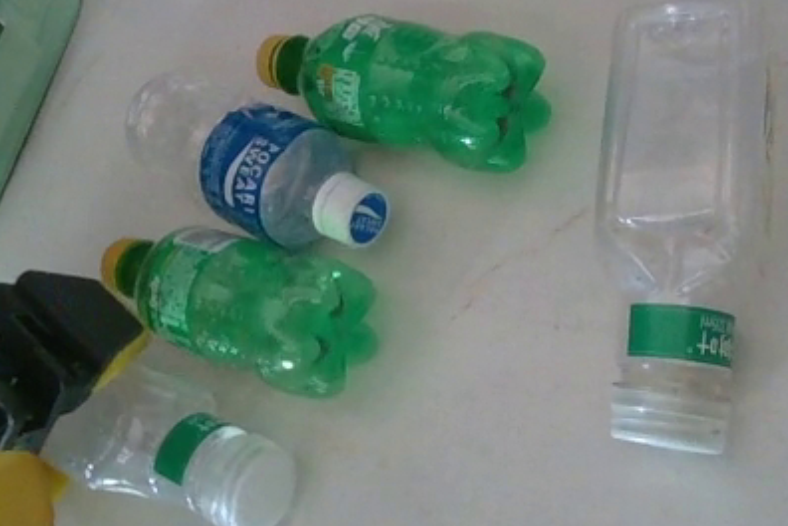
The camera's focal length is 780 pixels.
Suppose the yellow cap @ (x=265, y=60) moved straight down the image without any sideways drift. Would it end up in the right half of the frame?
1) no
2) yes
1
If the camera had to face away from the yellow cap @ (x=265, y=60), which way would it rotate, right or left?
1) right
2) left
1
